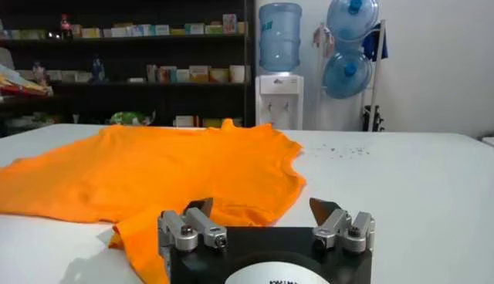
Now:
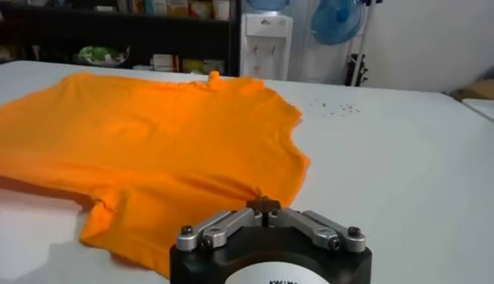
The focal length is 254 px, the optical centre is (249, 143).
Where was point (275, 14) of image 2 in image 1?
[287, 74]
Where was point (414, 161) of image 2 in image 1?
[432, 199]
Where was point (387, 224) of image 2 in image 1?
[403, 266]
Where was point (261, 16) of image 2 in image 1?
[273, 77]
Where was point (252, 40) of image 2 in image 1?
[265, 98]
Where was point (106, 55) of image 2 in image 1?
[134, 119]
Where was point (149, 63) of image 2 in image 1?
[172, 124]
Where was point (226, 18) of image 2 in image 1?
[242, 80]
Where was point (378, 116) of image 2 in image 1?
[390, 157]
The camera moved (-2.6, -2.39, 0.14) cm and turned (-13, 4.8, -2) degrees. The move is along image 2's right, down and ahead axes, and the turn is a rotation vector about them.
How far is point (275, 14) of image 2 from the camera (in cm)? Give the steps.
Same point in image 1: (287, 74)
Lens distortion: small
With the camera's turn undone = (287, 74) rotated by (13, -4.8, 2) degrees = (272, 9)
Parallax in y = 9 − 14 = -5 px, too small to triangulate
Depth by eye ≈ 150.1 cm
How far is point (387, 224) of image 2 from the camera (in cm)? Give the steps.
Same point in image 1: (403, 266)
Lens distortion: small
With the camera's turn undone = (403, 266) rotated by (13, -4.8, 2) degrees = (362, 202)
Parallax in x = 362 − 387 = -25 px
Pixels from centre = 362 − 249 = 113 px
Depth = (focal length × move right − pixels from centre × move ahead) / parallax = (254 × (-2.6) − 113 × 0.14) / (-25) = (-660.4 − 15.82) / (-25) = -676.22 / (-25) = 27.0 cm
